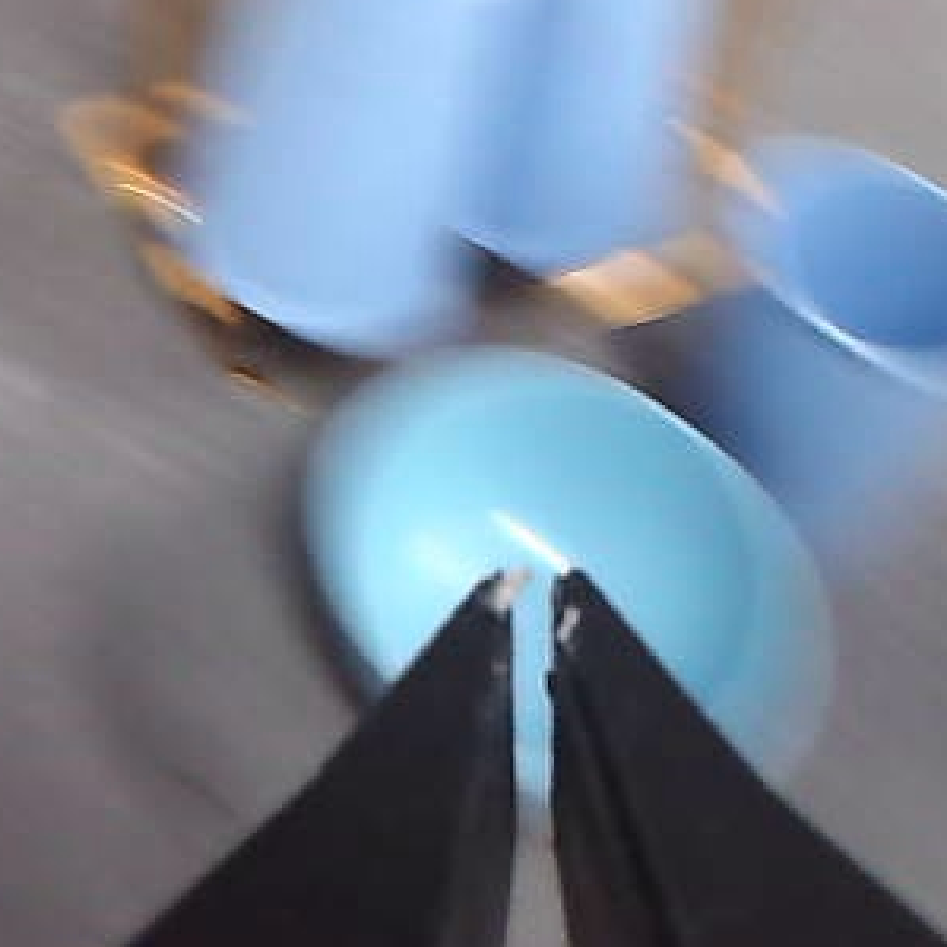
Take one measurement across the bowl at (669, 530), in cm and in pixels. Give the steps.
Actual size ~ 16.9 cm
Edge pixels: (324, 427), (809, 738)
Size in pixels = sqrt((809 - 324)**2 + (738 - 427)**2) = 576 px
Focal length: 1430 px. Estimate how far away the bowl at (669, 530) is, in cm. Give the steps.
Depth = focal length * actual size / size in pixels = 1430 * 16.9 / 576 = 42.0 cm
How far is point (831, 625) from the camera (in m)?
0.435
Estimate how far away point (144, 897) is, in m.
0.337
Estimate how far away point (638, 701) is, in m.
0.097
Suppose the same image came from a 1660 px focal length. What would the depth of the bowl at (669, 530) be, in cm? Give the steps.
Depth = focal length * actual size / size in pixels = 1660 * 16.9 / 576 = 48.7 cm
